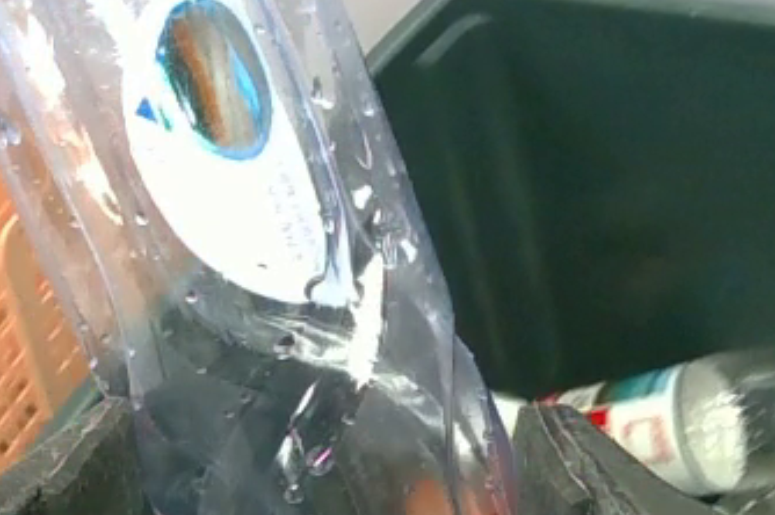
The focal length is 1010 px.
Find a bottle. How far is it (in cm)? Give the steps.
Position in the image: (145, 26)
Edge pixels: (88, 354), (419, 219)
Apparent size = sqrt((419 - 88)^2 + (354 - 219)^2) = 357 px
True size ≈ 4.8 cm
Depth = focal length * true size / apparent size = 1010 * 4.8 / 357 = 13.6 cm
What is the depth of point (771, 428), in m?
0.447
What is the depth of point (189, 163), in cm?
12.5
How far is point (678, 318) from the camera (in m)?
0.494
